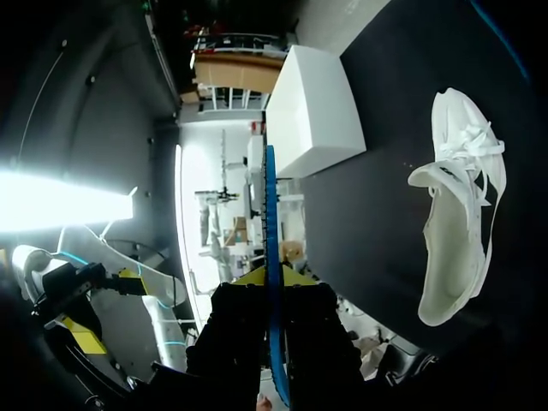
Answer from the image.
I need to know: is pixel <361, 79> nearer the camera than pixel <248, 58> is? yes
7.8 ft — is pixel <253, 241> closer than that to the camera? no
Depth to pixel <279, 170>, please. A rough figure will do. 2 ft
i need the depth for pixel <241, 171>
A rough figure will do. 14 ft
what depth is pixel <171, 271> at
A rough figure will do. 13 ft
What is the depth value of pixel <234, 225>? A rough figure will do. 14 ft
